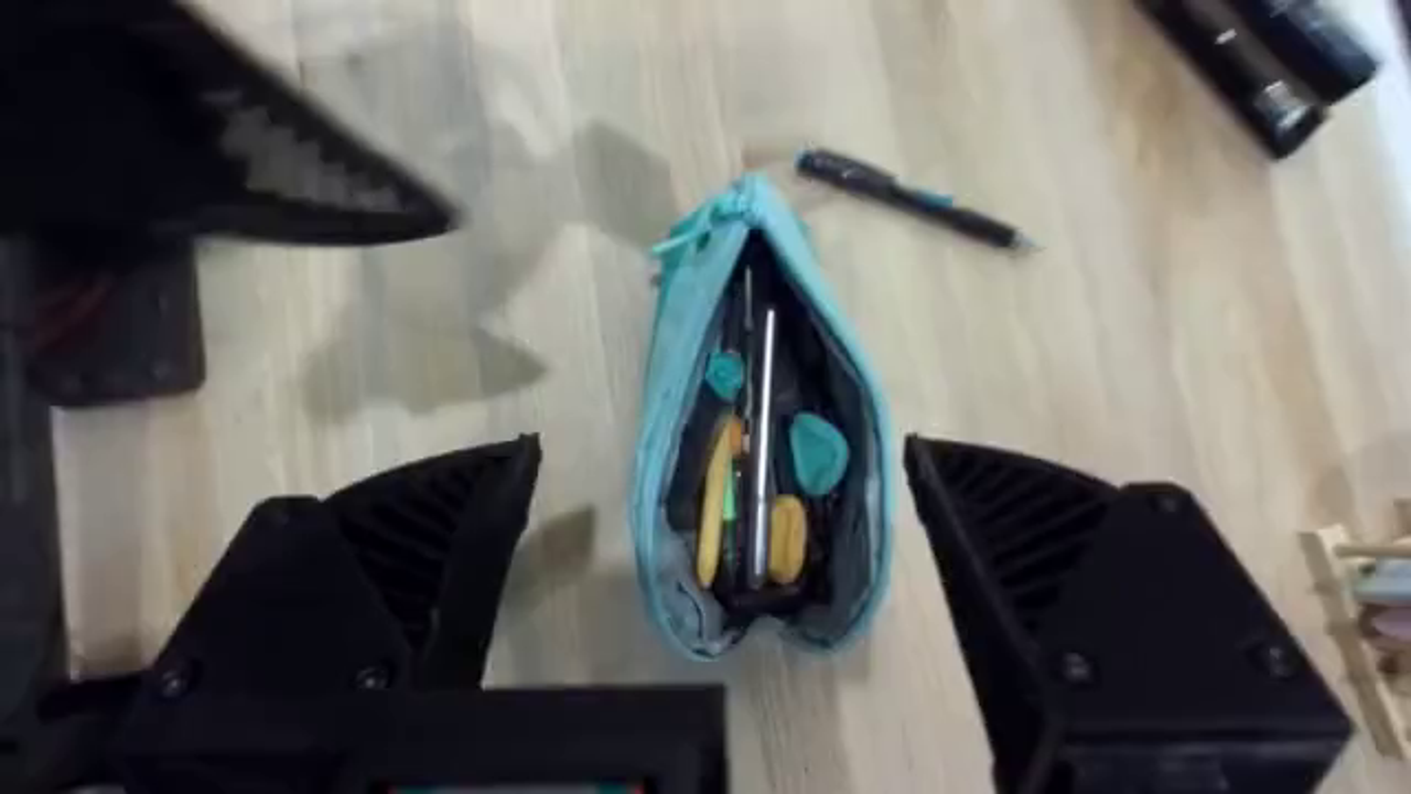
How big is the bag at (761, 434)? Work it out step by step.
True size: about 20.4 cm
Edge pixels: (761, 177), (761, 616)
Size in the image = 616 - 177 = 439 px
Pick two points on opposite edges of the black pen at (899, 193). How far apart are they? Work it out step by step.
True size: about 14.4 cm
Edge pixels: (801, 156), (1033, 243)
Size in the image = sqrt((1033 - 801)^2 + (243 - 156)^2) = 248 px
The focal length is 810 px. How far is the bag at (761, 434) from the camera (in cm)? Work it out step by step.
Depth = focal length * true size / size in the image = 810 * 20.4 / 439 = 37.6 cm
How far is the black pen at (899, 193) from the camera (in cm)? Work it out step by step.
Depth = focal length * true size / size in the image = 810 * 14.4 / 248 = 47.0 cm
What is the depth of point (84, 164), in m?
0.166
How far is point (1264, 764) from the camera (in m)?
0.102
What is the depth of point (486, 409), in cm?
41.7
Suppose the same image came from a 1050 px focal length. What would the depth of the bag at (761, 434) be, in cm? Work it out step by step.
Depth = focal length * true size / size in the image = 1050 * 20.4 / 439 = 48.8 cm
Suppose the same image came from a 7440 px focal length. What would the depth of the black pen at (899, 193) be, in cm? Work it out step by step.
Depth = focal length * true size / size in the image = 7440 * 14.4 / 248 = 432.0 cm
